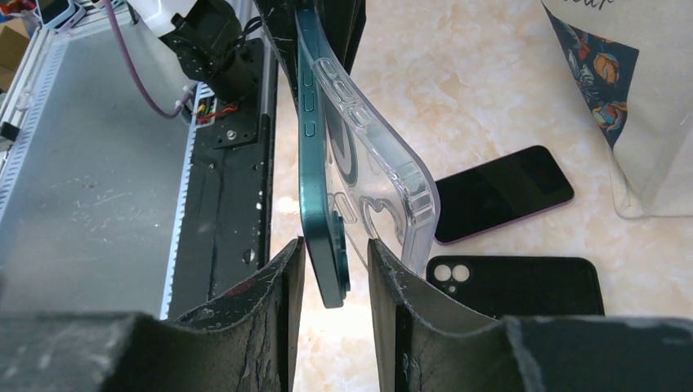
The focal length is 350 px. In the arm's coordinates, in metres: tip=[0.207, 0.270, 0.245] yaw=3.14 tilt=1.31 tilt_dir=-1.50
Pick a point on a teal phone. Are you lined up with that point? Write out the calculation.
Teal phone: pixel (321, 220)
Spot straight below the gripper: (337, 247)
Gap right in the image ~ 0.008 m (measured in the arm's xy plane; from this camera angle, the point appears left of the landing spot)
Gap up in the image ~ -0.006 m (measured in the arm's xy plane; from this camera angle, the point appears above the landing spot)
Image right, in the arm's axes = (cos(yaw), sin(yaw)) = (cos(3.14), sin(3.14)) = (-1.000, 0.002)
Image up, in the arm's axes = (-sin(yaw), cos(yaw)) = (-0.002, -1.000)
Move = gap right * image right + gap up * image up = 0.008 * (-1.000, 0.002) + (-0.006) * (-0.002, -1.000) = (-0.008, 0.006) m
Goal = tip + move = (0.207, 0.270) + (-0.008, 0.006) = (0.199, 0.276) m
Length of the move = sqrt((-0.008)**2 + 0.006**2) = 0.010 m
Lined up (within 0.02 m)? 0.010 < 0.02, so yes
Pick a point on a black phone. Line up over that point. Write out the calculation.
Black phone: pixel (513, 187)
Spot straight below the gripper: (337, 247)
Gap right in the image ~ 0.130 m
Gap up in the image ~ 0.121 m
Image right, in the arm's axes = (cos(yaw), sin(yaw)) = (cos(3.14), sin(3.14)) = (-1.000, 0.002)
Image up, in the arm's axes = (-sin(yaw), cos(yaw)) = (-0.002, -1.000)
Move = gap right * image right + gap up * image up = 0.130 * (-1.000, 0.002) + 0.121 * (-0.002, -1.000) = (-0.130, -0.121) m
Goal = tip + move = (0.207, 0.270) + (-0.130, -0.121) = (0.077, 0.149) m
Length of the move = sqrt((-0.130)**2 + (-0.121)**2) = 0.178 m
Already lined up (within 0.02 m)? 0.178 >= 0.02, so no
